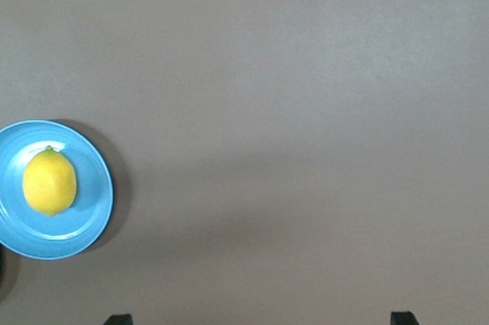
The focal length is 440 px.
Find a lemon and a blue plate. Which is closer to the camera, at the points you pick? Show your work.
Lemon: at (49, 181), depth ≈ 55.8 cm
Blue plate: at (88, 217), depth ≈ 61.8 cm
Comparison: 55.8 < 61.8
Closer to the camera: lemon
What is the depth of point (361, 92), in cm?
59.5
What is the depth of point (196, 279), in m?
0.639
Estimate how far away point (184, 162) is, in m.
0.615
